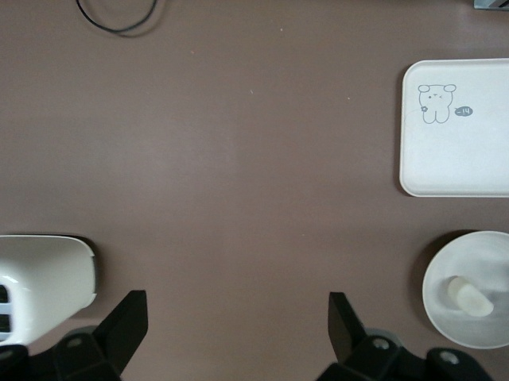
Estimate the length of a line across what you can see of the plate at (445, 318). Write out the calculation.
Physical size ≈ 18.8 cm
Edge pixels: (465, 234), (465, 346)
Apparent size = 346 - 234 = 112 px
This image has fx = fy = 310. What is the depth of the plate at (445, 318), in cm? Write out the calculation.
Distance from the camera = focal length * physical size / apparent size = 310 * 18.8 / 112 = 52.0 cm
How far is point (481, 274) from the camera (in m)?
0.52
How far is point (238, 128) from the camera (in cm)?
53.1
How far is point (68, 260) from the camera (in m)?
0.49
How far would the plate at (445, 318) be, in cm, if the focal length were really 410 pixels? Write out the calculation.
Distance from the camera = focal length * physical size / apparent size = 410 * 18.8 / 112 = 68.8 cm
